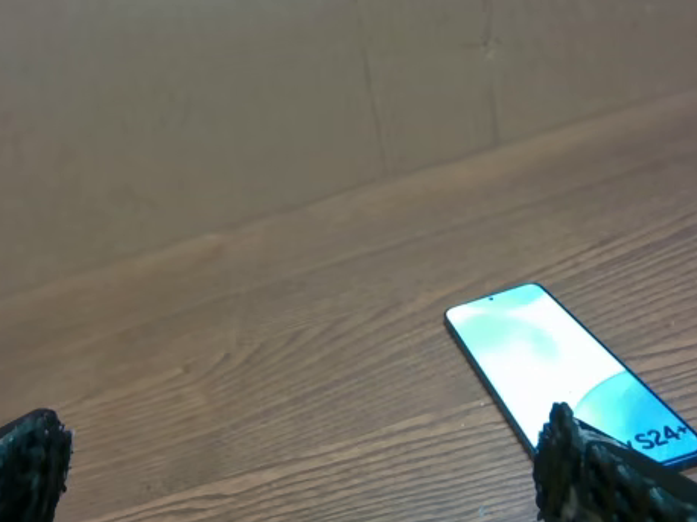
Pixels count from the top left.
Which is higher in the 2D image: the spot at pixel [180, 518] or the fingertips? the fingertips
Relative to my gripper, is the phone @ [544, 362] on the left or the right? right
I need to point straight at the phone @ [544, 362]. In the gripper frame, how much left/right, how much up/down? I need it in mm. right 143 mm / down 115 mm
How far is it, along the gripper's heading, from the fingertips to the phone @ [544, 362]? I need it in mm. about 173 mm
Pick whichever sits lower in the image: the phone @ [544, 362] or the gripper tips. the gripper tips
